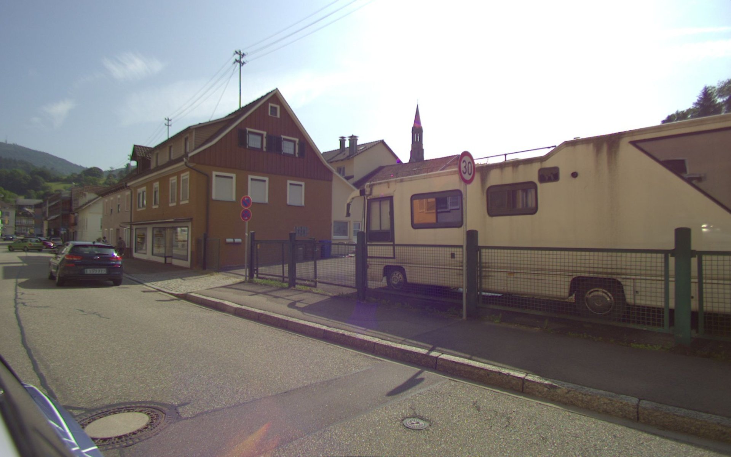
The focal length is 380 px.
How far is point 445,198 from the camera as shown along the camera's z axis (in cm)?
868

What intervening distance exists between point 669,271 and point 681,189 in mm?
1205

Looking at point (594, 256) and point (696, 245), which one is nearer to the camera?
point (696, 245)

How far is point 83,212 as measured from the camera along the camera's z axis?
4897cm

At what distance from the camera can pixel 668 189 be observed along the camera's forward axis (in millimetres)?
5780

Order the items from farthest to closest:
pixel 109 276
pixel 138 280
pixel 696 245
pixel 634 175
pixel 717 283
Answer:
pixel 138 280 > pixel 109 276 > pixel 634 175 > pixel 717 283 > pixel 696 245

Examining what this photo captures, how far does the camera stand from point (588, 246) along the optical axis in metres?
6.57

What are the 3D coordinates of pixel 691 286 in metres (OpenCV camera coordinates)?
(4.16, 0.72, 4.76)

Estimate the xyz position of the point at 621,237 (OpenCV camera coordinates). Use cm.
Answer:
(429, 16, 623)

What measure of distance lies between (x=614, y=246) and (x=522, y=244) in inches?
59.9

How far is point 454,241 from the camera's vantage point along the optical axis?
8415mm

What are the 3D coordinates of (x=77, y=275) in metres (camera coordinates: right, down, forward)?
(-8.46, 1.41, 11.37)

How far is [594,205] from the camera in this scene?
6495 millimetres

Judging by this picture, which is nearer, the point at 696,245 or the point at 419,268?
the point at 696,245

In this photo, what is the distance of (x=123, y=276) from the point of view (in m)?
12.2

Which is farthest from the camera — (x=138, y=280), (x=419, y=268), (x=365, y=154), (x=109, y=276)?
(x=365, y=154)

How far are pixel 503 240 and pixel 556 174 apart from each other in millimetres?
1777

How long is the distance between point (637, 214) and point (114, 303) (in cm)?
1104

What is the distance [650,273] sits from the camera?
5.95 metres

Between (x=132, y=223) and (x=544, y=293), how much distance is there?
28.6m

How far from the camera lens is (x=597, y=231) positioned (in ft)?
21.2

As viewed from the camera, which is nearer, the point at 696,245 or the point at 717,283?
the point at 696,245

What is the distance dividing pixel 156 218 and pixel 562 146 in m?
22.9
